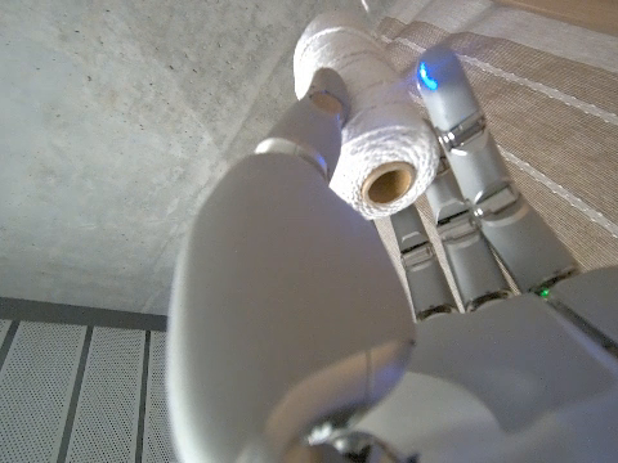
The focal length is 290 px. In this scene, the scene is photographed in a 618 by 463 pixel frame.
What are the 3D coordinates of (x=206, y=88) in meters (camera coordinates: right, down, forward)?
(-0.278, -0.367, 0.870)

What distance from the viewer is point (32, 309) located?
44.97 inches

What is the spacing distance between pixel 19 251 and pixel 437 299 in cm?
132.1

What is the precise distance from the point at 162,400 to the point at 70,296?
492 mm

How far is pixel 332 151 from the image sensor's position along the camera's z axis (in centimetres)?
9.4

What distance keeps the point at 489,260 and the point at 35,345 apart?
1393mm

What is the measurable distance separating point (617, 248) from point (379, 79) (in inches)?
14.92

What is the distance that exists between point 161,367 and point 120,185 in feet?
2.161

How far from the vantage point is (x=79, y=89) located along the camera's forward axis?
32.47 inches

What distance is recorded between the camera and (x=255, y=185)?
0.215 feet

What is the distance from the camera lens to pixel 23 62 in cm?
77.7

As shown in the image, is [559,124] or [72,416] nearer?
[559,124]

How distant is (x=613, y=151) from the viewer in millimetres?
320

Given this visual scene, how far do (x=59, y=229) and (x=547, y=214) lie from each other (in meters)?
1.294

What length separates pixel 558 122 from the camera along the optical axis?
381mm

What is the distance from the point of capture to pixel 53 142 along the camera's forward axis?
0.881 m

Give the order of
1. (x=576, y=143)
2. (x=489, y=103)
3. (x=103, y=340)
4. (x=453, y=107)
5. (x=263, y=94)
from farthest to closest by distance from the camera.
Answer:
(x=103, y=340) → (x=263, y=94) → (x=489, y=103) → (x=576, y=143) → (x=453, y=107)

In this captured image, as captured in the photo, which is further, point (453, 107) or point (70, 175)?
point (70, 175)

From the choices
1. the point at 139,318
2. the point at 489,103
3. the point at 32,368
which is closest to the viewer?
the point at 489,103

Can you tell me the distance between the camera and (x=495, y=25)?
1.716 feet

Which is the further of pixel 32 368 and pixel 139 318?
pixel 139 318

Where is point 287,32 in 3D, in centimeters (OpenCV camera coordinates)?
(-5.1, -50.0, 82.5)

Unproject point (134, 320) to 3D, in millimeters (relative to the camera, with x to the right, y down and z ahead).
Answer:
(-709, 346, 1290)
